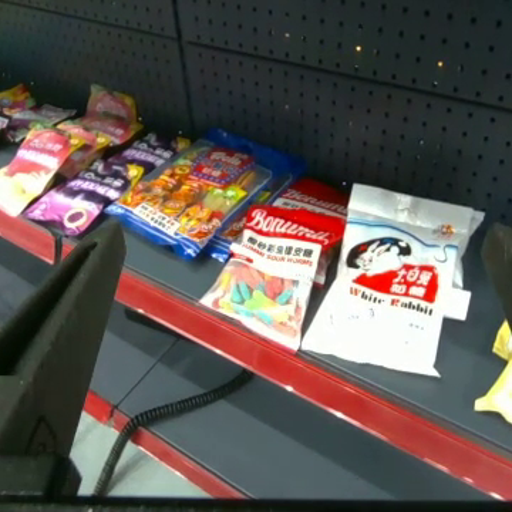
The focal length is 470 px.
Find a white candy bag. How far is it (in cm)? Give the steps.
Location: (386, 306)
Endpoints: (338, 267), (457, 295)
Apparent size = sqrt((457 - 338)^2 + (295 - 267)^2) = 122 px
Real size ≈ 12.5 cm
Distance from the camera = focal length * real size / apparent size = 470 * 12.5 / 122 = 48.2 cm
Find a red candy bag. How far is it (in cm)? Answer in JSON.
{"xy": [259, 292], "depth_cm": 50.8}
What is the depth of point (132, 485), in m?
0.860
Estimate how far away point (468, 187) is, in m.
0.585
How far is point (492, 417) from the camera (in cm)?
42.1
